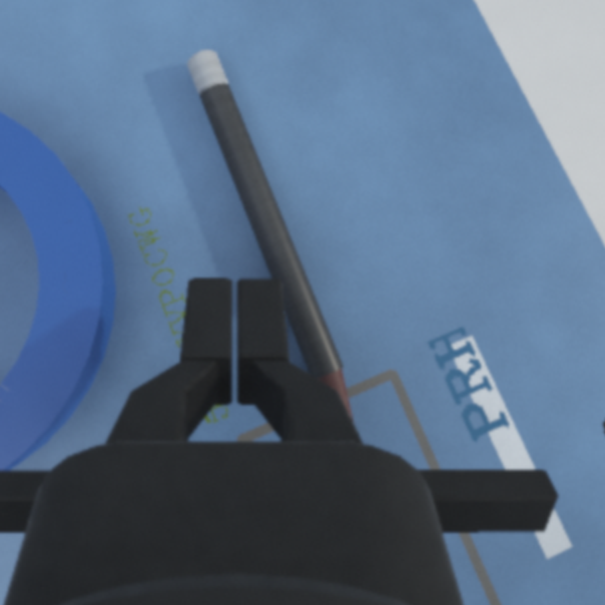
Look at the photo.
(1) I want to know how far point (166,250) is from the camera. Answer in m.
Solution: 0.191
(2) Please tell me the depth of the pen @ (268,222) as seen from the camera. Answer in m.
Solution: 0.186
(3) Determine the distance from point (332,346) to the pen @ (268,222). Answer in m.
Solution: 0.039
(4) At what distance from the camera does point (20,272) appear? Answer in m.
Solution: 0.184
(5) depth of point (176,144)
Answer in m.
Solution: 0.194
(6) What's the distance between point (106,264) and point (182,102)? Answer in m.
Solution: 0.058
